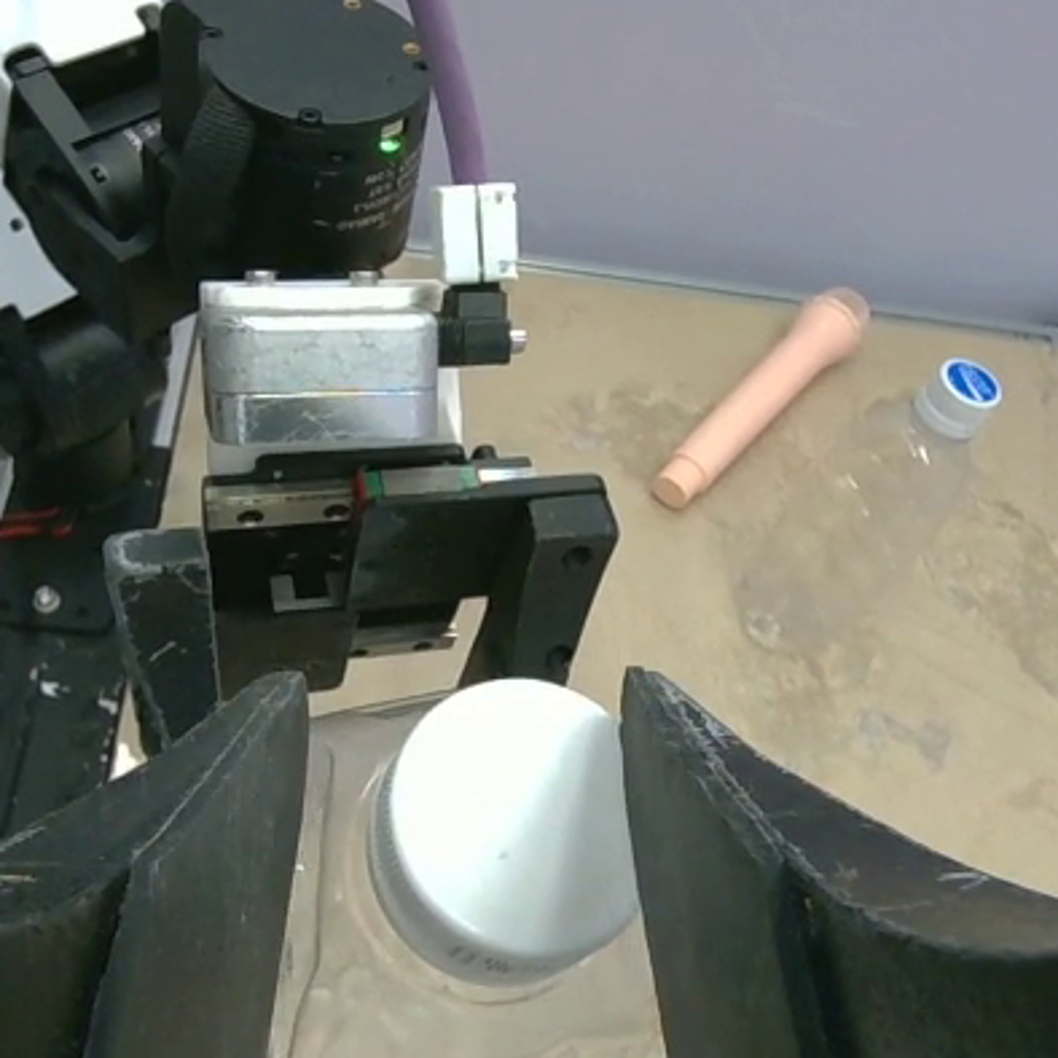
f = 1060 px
### If a lamp at the camera lit two equally pale objects, which would get more light, the white cap seen at (500, 831) or the small bottle seen at (871, 503)?
A: the white cap B: the small bottle
A: the white cap

### If the photo is flipped horizontally, on which side of the small bottle seen at (871, 503) would the white cap seen at (500, 831) appear: left or right?
A: left B: right
B: right

### Between the white cap seen at (500, 831) and the small bottle seen at (871, 503), which has the larger pixel column number, counting from the image's left edge: the white cap seen at (500, 831) or the small bottle seen at (871, 503)?
A: the white cap B: the small bottle
B: the small bottle

### If they were matching objects, which would take up fewer pixels in this wrist-camera shot, the white cap seen at (500, 831) or the small bottle seen at (871, 503)?
A: the small bottle B: the white cap
A: the small bottle

### Sorting the small bottle seen at (871, 503) and the white cap seen at (500, 831) by pixel row counted from the top, smallest first, which ends up first in the list: the white cap seen at (500, 831) or the small bottle seen at (871, 503)?
A: the small bottle B: the white cap
A: the small bottle

